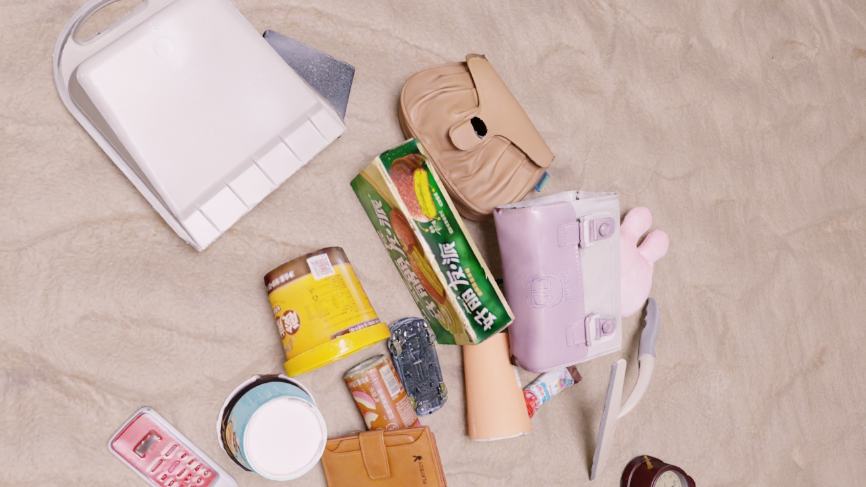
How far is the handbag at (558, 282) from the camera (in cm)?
73.7
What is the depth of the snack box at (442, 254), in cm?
73.5
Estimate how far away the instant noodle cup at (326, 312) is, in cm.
68.0
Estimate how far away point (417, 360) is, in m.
0.73
